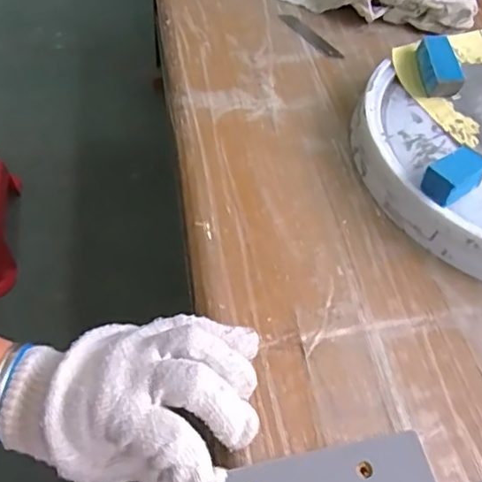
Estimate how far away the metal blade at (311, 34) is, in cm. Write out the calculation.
Edge pixels: (283, 14), (337, 58)
True span ≈ 8.0 cm
Span in the image = sqrt((337 - 283)^2 + (58 - 14)^2) = 70 px
Focal length ≈ 560 px
Depth = focal length * true span / span in the image = 560 * 8.0 / 70 = 64.0 cm
